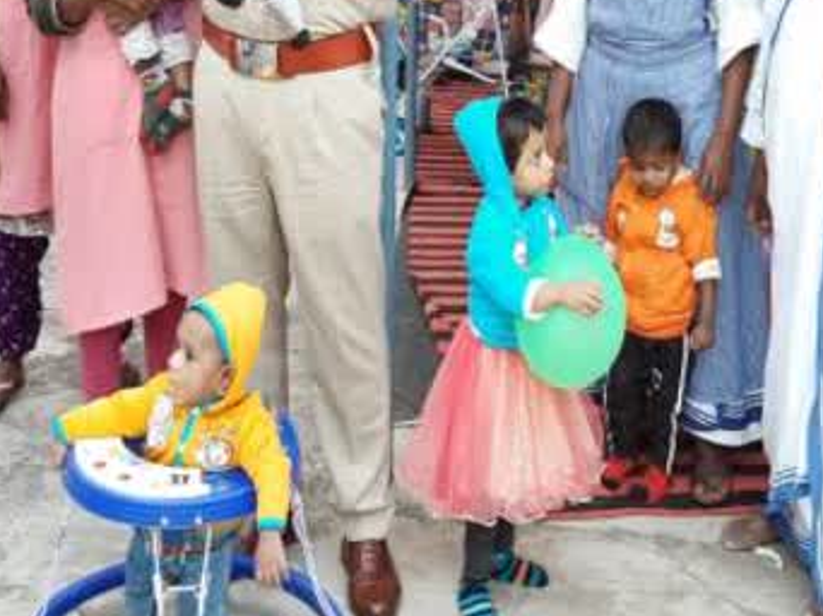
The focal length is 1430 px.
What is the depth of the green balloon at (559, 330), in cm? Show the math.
Edges: (571, 232), (571, 391)
Actual size ≈ 33.5 cm
Size in the image = 391 - 232 = 159 px
Distance = focal length * actual size / size in the image = 1430 * 33.5 / 159 = 301.3 cm
